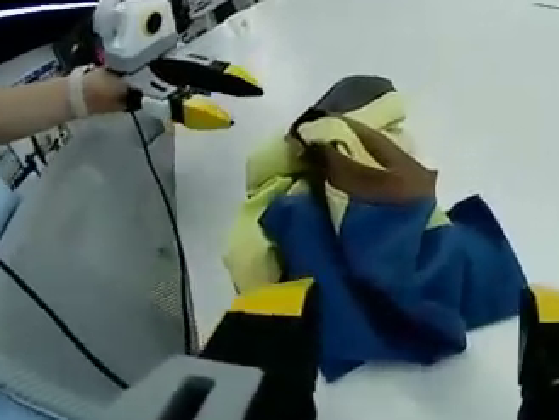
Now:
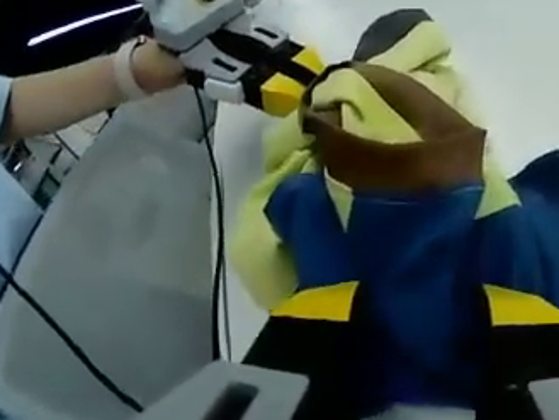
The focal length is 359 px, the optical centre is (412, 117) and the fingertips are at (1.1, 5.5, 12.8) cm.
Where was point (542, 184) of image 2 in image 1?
[466, 219]
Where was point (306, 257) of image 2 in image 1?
[296, 257]
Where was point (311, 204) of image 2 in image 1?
[307, 217]
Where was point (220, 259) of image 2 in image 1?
[181, 256]
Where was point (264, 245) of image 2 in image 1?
[257, 247]
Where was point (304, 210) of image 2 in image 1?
[300, 221]
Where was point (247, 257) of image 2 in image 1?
[241, 255]
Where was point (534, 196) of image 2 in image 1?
[464, 222]
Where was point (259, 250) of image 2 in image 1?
[252, 250]
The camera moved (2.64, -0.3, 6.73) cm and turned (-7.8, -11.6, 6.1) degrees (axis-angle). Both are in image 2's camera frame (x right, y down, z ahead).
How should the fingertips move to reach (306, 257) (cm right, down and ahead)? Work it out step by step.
In image 1: (296, 257)
Lens distortion: large, but it has little effect on this depth
Corrected for the turn = (296, 257) rotated by (7.8, 11.6, -6.1) degrees = (387, 206)
Shift in x = 387 − 306 = 81 px
Pixels from centre = 387 − 412 = -25 px
Depth = (focal length × move right − pixels from centre × move ahead) ÷ shift = (359 × 2.64 − (-25) × 6.73) ÷ 81 = (947.76 − (-168.25)) ÷ 81 = 1116.01 ÷ 81 = 13.8 cm
Right of the camera ≈ -4.4 cm
Down from the camera ≈ 5.9 cm
From the fingertips = (right, down, depth) − fingertips = (-4.4, 5.9, 13.8) − (1.1, 5.5, 12.8) = (-5.5, 0.4, 1.0) cm
Between the fingers? no
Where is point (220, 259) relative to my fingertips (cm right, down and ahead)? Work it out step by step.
In image 1: (181, 256)
Lens distortion: too large to triangulate
Depth ≈ 23.6 cm
Right of the camera ≈ -15.0 cm
Down from the camera ≈ 11.1 cm
From the fingertips = (right, down, depth) − fingertips = (-15.0, 11.1, 23.6) − (1.1, 5.5, 12.8) = (-16.1, 5.6, 10.8) cm
Between the fingers? no
